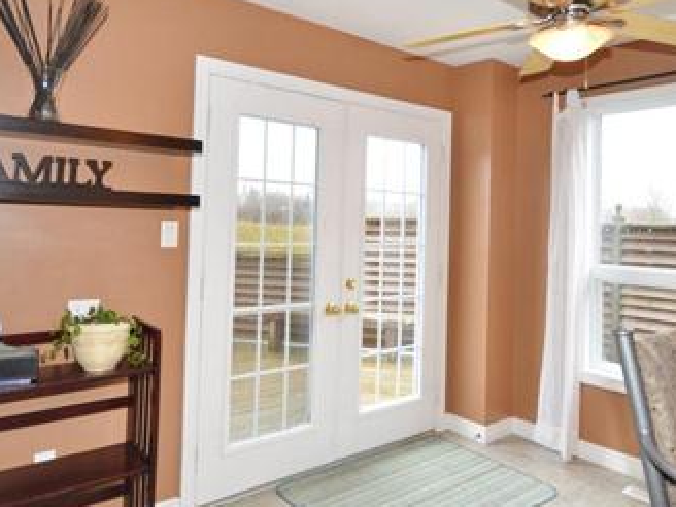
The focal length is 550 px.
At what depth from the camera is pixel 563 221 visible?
11.3 feet

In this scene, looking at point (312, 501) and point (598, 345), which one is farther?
point (598, 345)

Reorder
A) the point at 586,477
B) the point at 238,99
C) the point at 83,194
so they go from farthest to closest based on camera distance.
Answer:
the point at 586,477 > the point at 238,99 > the point at 83,194

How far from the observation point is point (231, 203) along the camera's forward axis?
2.81 metres

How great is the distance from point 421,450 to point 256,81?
2.46 meters

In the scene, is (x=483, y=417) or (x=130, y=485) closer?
(x=130, y=485)

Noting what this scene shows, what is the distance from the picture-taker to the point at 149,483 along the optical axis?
2.32 metres

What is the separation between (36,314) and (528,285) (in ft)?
9.70

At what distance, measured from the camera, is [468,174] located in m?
3.77

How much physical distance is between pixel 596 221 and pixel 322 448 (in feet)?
7.12

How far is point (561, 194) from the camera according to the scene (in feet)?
11.3

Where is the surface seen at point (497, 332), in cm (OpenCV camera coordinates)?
(108, 52, 378)

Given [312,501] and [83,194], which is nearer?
[83,194]

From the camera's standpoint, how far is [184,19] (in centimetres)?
261

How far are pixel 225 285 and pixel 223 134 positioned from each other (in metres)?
0.76

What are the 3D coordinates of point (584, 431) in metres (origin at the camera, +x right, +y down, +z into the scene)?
(1.53, 1.09, 3.53)

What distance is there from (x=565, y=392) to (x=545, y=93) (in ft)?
6.34

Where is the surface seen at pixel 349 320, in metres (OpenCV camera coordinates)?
(0.07, 0.39, 3.38)

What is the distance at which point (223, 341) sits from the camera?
286 cm

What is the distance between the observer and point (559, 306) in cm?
351

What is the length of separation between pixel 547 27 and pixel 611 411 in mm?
2523

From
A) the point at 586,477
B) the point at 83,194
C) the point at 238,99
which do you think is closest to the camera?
the point at 83,194

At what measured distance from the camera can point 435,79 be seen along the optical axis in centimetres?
374
